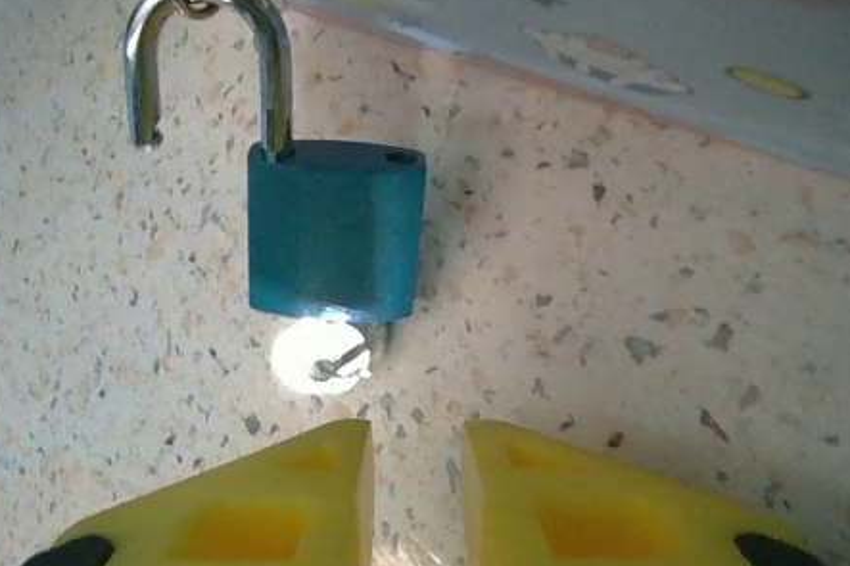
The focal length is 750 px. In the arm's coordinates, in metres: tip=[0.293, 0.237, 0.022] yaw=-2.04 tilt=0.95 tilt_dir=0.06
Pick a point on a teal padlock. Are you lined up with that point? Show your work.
Teal padlock: at (336, 229)
Where the gripper would land, going straight down: (478, 453)
Gap right in the image ≈ -0.008 m
Gap up in the image ≈ 0.029 m
Image right, in the arm's axes = (cos(yaw), sin(yaw)) = (cos(-2.04), sin(-2.04)) = (-0.452, -0.892)
Image up, in the arm's axes = (-sin(yaw), cos(yaw)) = (0.892, -0.452)
Move = gap right * image right + gap up * image up = -0.008 * (-0.452, -0.892) + 0.029 * (0.892, -0.452) = (0.029, -0.006) m
Goal = tip + move = (0.293, 0.237) + (0.029, -0.006) = (0.322, 0.231) m
Distance to move = sqrt(0.029^2 + (-0.006)^2) = 0.030 m
Lined up (within 0.02 m)? 0.030 >= 0.02, so no
